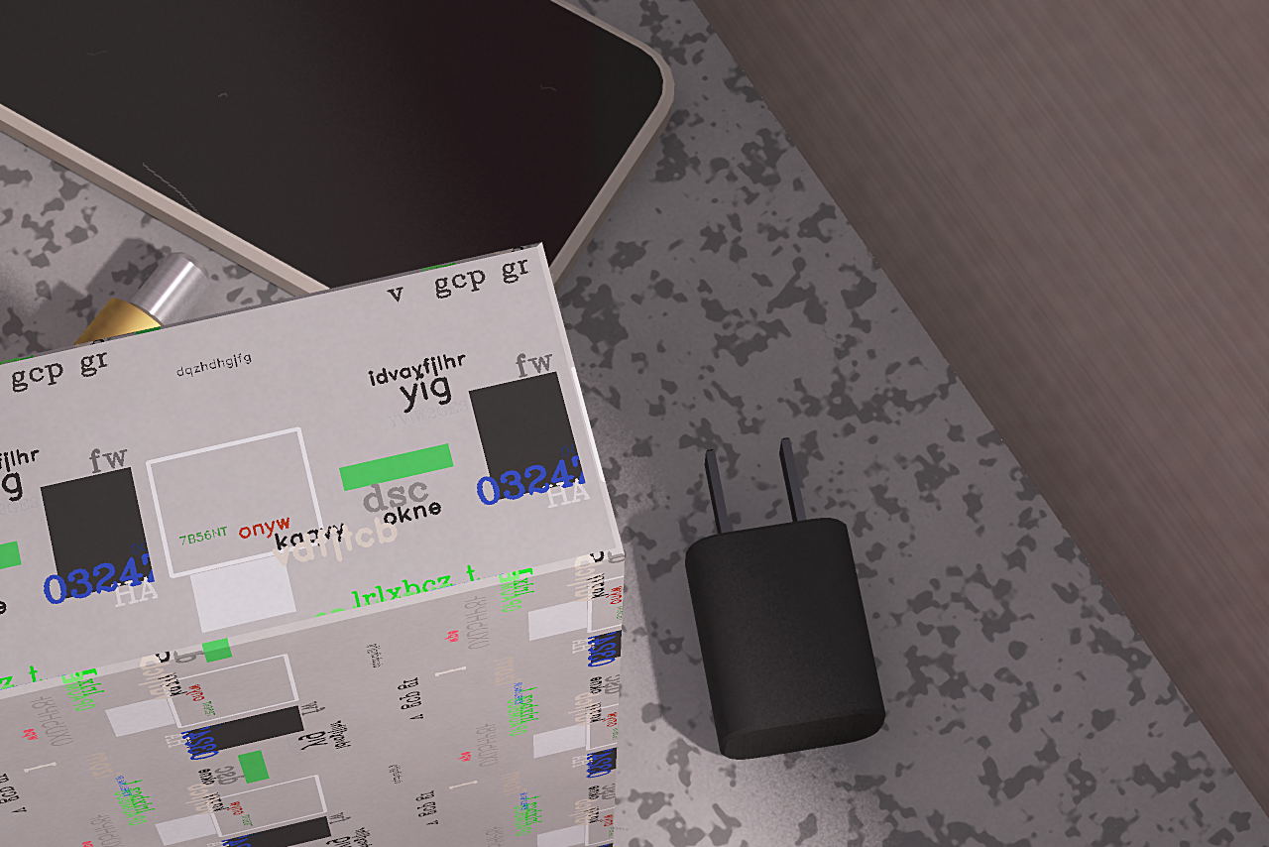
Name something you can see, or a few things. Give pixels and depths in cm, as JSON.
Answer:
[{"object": "plug", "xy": [782, 630], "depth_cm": 54.4}]

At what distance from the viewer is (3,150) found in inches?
23.35

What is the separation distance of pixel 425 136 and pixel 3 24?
0.08m

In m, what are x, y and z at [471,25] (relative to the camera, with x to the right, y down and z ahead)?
(-0.029, -0.070, 0.595)

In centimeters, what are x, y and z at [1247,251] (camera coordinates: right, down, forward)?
(8.0, -2.3, 44.4)

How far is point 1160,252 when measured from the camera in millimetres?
471

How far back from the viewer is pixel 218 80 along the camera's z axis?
59.0cm

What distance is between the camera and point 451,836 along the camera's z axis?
0.48m

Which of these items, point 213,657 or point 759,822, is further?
point 759,822

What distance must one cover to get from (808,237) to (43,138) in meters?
0.13

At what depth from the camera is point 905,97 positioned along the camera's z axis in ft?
1.75

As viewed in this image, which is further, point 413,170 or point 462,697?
point 413,170

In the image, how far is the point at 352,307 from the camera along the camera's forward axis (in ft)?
1.30

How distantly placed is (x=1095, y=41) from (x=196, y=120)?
0.627 feet

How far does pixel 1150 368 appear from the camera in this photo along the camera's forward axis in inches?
19.57

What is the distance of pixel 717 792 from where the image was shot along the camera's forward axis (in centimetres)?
55.2

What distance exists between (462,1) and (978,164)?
11.9cm

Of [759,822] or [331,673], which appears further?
[759,822]
